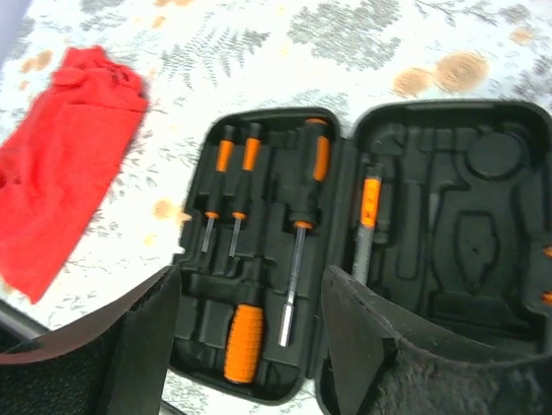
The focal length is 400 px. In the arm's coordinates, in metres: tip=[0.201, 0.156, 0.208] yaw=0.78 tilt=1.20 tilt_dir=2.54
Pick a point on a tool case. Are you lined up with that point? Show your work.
Tool case: at (469, 219)
Going straight down, the gripper lands at: (362, 311)
Gap right in the image ~ 0.086 m
Gap up in the image ~ 0.061 m
Image right, in the arm's axes = (cos(yaw), sin(yaw)) = (cos(0.78), sin(0.78)) = (0.711, 0.703)
Image up, in the arm's axes = (-sin(yaw), cos(yaw)) = (-0.703, 0.711)
Move = gap right * image right + gap up * image up = 0.086 * (0.711, 0.703) + 0.061 * (-0.703, 0.711) = (0.018, 0.104) m
Target = tip + move = (0.201, 0.156) + (0.018, 0.104) = (0.219, 0.260) m
Distance to move = sqrt(0.018**2 + 0.104**2) = 0.106 m
Lined up (within 0.02 m)? 0.106 >= 0.02, so no
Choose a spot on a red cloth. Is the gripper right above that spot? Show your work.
Red cloth: at (56, 168)
Going straight down, the gripper lands at: (362, 311)
Gap right in the image ~ -0.362 m
Gap up in the image ~ 0.187 m
Image right, in the arm's axes = (cos(yaw), sin(yaw)) = (cos(0.78), sin(0.78)) = (0.711, 0.703)
Image up, in the arm's axes = (-sin(yaw), cos(yaw)) = (-0.703, 0.711)
Move = gap right * image right + gap up * image up = -0.362 * (0.711, 0.703) + 0.187 * (-0.703, 0.711) = (-0.389, -0.122) m
Target = tip + move = (0.201, 0.156) + (-0.389, -0.122) = (-0.188, 0.034) m
Distance to move = sqrt((-0.389)**2 + (-0.122)**2) = 0.408 m
Lined up (within 0.02 m)? 0.408 >= 0.02, so no
